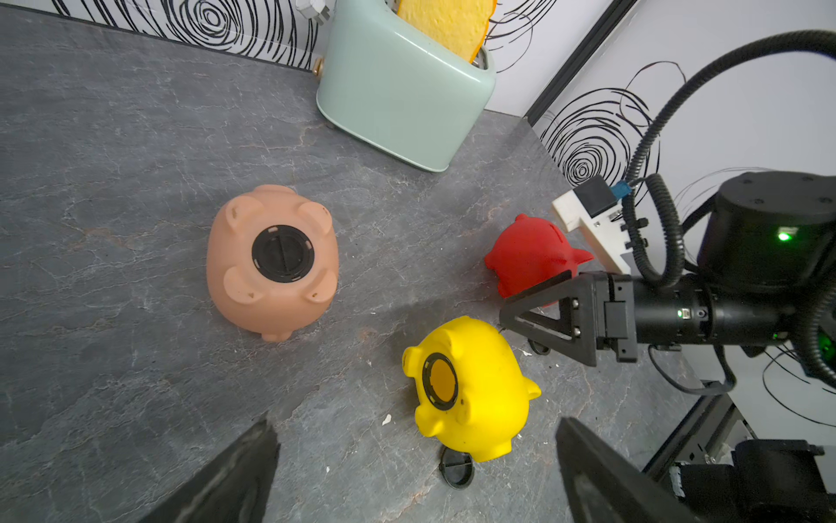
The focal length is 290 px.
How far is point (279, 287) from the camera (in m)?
0.214
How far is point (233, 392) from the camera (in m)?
0.247
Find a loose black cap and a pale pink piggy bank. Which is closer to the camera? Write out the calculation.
Loose black cap: pixel (456, 469), depth: about 29.5 cm
Pale pink piggy bank: pixel (271, 260), depth: about 21.9 cm
Comparison: 21.9 < 29.5
Answer: pale pink piggy bank
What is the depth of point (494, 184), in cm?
57.9
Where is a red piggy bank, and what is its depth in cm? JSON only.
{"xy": [529, 253], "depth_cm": 38.4}
